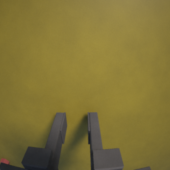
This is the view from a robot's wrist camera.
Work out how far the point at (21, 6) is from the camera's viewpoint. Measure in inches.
About 4 inches.
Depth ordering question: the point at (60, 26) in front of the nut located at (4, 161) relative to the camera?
Yep.
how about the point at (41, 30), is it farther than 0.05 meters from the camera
Yep.
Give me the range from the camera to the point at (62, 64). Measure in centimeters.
About 12 centimeters.
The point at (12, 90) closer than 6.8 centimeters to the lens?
Nope.
